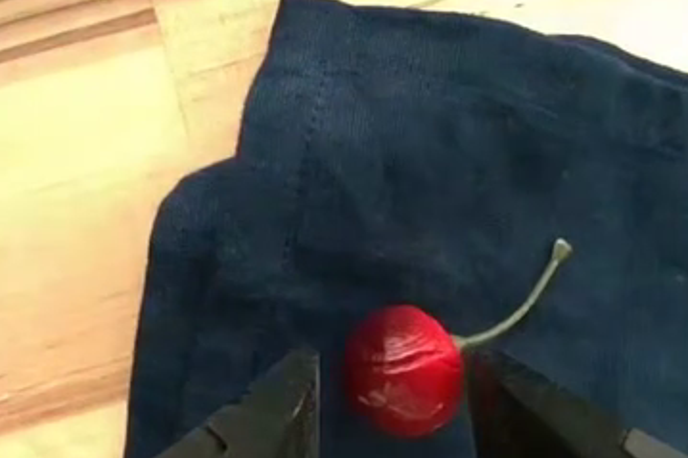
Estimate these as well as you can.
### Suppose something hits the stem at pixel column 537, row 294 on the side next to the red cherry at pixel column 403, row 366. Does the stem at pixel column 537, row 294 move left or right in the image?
right

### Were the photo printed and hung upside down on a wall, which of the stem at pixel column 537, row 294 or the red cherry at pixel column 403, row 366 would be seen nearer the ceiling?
the red cherry

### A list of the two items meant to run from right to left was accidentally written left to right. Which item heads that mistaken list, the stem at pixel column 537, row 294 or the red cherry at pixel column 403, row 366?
the red cherry

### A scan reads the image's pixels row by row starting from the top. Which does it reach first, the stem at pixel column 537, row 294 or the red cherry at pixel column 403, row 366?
the stem

